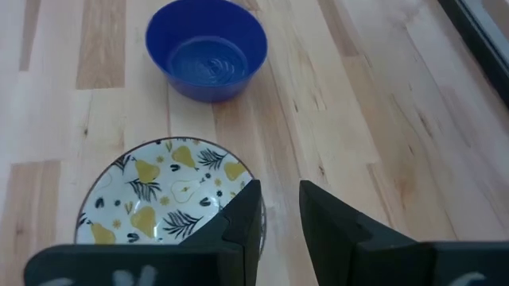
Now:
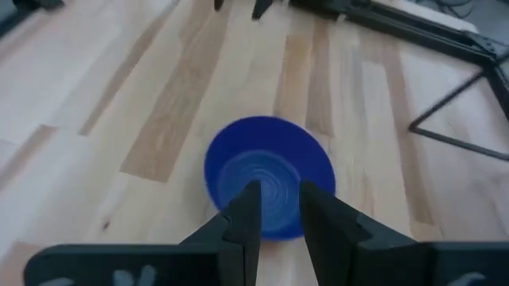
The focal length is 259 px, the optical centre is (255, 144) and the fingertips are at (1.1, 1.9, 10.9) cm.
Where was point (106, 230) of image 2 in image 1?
[87, 135]
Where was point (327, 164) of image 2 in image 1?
[260, 31]
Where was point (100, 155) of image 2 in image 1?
[50, 82]
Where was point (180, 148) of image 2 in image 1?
[123, 55]
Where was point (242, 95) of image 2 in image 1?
out of view
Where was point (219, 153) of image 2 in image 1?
[159, 43]
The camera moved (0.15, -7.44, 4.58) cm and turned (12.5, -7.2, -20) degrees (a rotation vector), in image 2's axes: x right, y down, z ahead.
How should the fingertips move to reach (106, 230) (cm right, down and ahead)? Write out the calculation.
Match in image 1: (87, 135)
Lens distortion: small
Without the rotation = (87, 135) rotated by (-12.5, 7.2, 20) degrees = (133, 142)
Disparity in y = 142 - 230 = -88 px
Pixels from centre = 142 - 144 = -2 px
Depth = (focal length * move down - pixels from centre * move ahead) / disparity = (259 * (-7.44) - (-2) * 4.58) / (-88) = (-1926.96 - (-9.16)) / (-88) = -1917.8 / (-88) = 21.8 cm
Right of the camera: about -12.6 cm
Down from the camera: about 7.4 cm
From the fingertips = (right, down, depth) - fingertips = (-12.6, 7.4, 21.8) - (1.1, 1.9, 10.9) = (-13.7, 5.5, 10.9) cm
Would closing now pinch that exact spot? no
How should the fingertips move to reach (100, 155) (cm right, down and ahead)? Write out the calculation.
Match in image 1: (50, 82)
Lens distortion: small
Without the rotation = (50, 82) rotated by (-12.5, 7.2, 20) degrees = (126, 89)
Disparity in y = 89 - 155 = -66 px
Pixels from centre = 89 - 144 = -55 px
Depth = (focal length * move down - pixels from centre * move ahead) / disparity = (259 * (-7.44) - (-55) * 4.58) / (-66) = (-1926.96 - (-251.9)) / (-66) = -1675.06 / (-66) = 25.4 cm
Right of the camera = (x - centre x) * depth / focal length = (100 - 255) * 25.4 / 259 = -15.2 cm
Down from the camera = (y - centre y) * depth / focal length = (155 - 144) * 25.4 / 259 = 1.1 cm
From the fingertips = (right, down, depth) - fingertips = (-15.2, 1.1, 25.4) - (1.1, 1.9, 10.9) = (-16.3, -0.8, 14.5) cm
Would closing now pinch that exact spot? no
